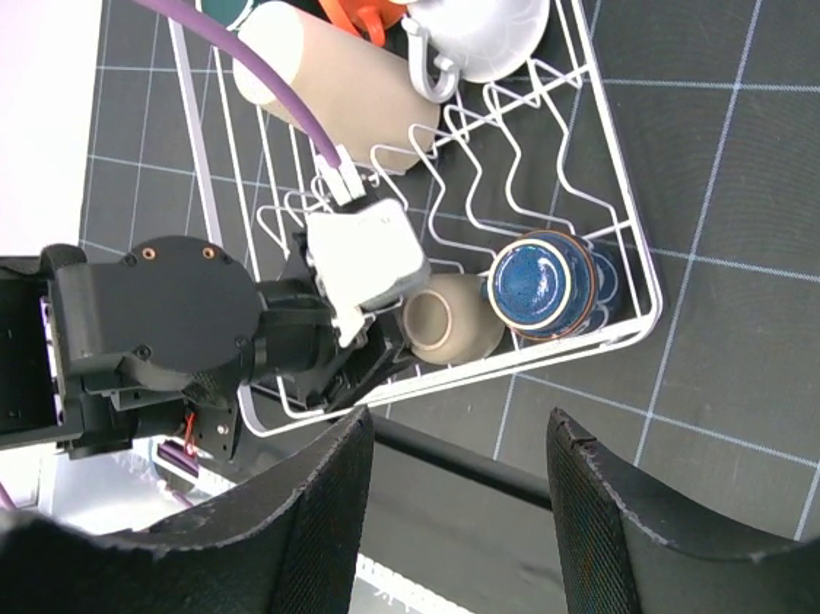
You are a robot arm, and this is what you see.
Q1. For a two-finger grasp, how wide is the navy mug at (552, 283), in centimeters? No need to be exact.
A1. 6 centimeters

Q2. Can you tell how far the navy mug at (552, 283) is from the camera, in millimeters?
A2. 309 millimeters

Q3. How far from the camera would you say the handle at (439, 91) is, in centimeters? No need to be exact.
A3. 41 centimeters

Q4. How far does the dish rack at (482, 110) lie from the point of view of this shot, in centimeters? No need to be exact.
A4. 44 centimeters

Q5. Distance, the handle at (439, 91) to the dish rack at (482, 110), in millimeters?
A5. 44 millimeters

